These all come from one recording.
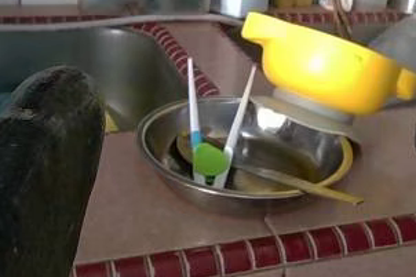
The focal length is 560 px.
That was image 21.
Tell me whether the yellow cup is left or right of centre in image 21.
right
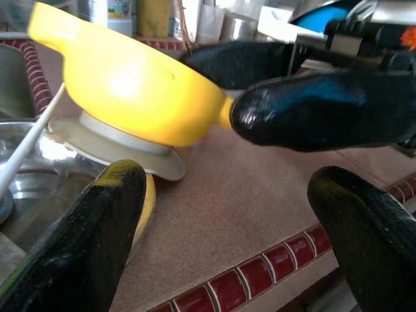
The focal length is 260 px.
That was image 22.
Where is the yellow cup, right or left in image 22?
left
